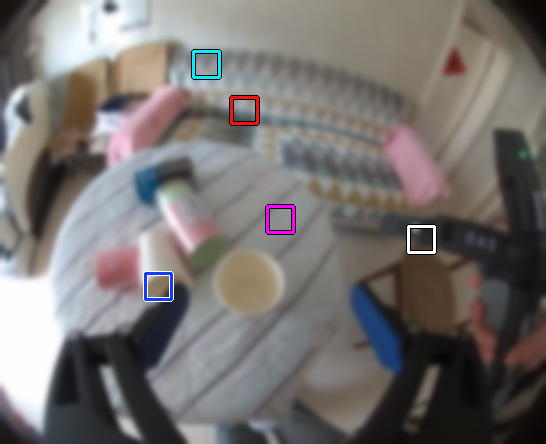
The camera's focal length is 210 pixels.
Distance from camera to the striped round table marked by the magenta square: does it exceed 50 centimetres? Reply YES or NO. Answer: NO
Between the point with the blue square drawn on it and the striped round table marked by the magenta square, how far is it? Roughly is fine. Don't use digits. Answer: twenty-three centimetres
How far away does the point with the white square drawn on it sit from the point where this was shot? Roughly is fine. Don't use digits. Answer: twelve centimetres
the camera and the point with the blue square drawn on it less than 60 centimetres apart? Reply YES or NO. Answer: YES
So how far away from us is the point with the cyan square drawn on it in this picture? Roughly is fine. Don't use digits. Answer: ninety-seven centimetres
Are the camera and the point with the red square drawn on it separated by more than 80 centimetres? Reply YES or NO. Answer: YES
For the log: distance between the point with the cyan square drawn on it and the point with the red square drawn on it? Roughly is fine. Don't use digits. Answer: forty centimetres
